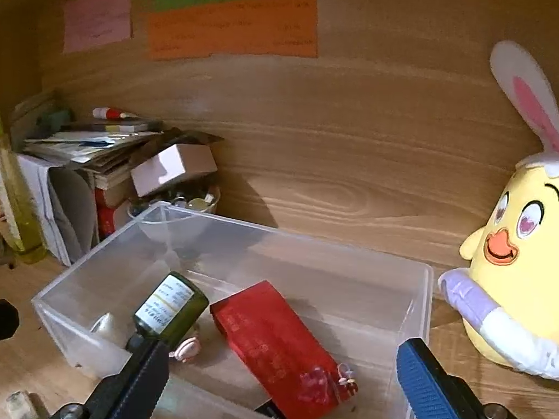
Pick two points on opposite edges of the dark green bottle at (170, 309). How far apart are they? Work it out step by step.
Actual span ≈ 3.8 cm
Edge pixels: (151, 293), (190, 325)
Span in pixels = √((190 - 151)² + (325 - 293)²) = 50 px
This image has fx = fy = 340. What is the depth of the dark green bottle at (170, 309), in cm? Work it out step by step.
Distance from the camera = focal length · actual span / span in pixels = 340 · 3.8 / 50 = 25.8 cm
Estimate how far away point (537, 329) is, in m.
0.174
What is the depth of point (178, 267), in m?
0.343
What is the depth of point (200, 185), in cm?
38.0
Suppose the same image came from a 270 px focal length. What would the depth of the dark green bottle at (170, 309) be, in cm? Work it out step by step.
Distance from the camera = focal length · actual span / span in pixels = 270 · 3.8 / 50 = 20.5 cm
